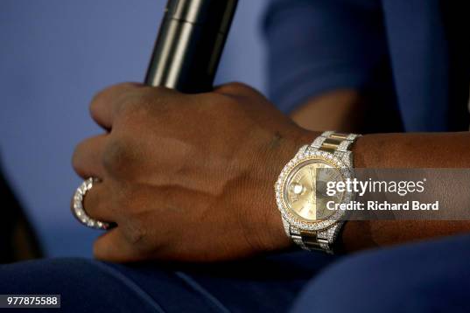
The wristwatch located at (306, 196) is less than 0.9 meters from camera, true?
Yes.
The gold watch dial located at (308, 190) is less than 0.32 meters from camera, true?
No.
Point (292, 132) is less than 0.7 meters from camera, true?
Yes.
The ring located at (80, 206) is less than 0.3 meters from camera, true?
No.
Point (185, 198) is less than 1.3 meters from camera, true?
Yes.
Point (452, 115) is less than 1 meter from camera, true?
Yes.
